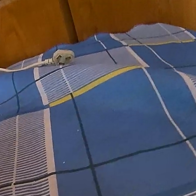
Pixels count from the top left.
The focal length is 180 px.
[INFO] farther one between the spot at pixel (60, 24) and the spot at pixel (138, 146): The spot at pixel (60, 24)
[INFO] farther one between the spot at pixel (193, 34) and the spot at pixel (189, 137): The spot at pixel (193, 34)
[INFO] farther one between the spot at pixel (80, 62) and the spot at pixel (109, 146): The spot at pixel (80, 62)
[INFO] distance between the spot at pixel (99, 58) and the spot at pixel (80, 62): 4 centimeters
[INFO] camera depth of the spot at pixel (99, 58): 32 centimeters
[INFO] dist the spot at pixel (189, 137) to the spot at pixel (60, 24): 35 centimeters
